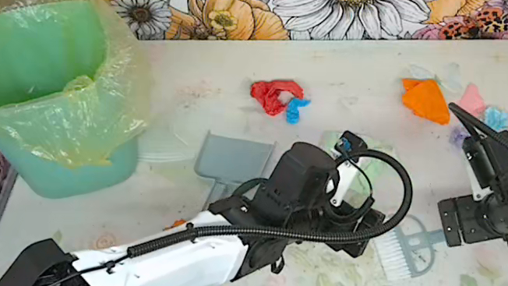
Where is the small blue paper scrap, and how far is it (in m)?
(291, 113), 1.109 m
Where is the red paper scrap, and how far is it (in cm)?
(266, 92), 109.6 cm
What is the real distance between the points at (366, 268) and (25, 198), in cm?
57.3
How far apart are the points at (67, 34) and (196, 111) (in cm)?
27.5
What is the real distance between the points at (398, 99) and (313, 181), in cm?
49.7
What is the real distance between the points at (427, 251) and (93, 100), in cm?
55.7
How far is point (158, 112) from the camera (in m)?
1.12
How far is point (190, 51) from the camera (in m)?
1.24
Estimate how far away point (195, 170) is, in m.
1.01
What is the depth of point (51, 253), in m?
0.48
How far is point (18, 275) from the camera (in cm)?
46.6
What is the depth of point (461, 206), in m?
0.83
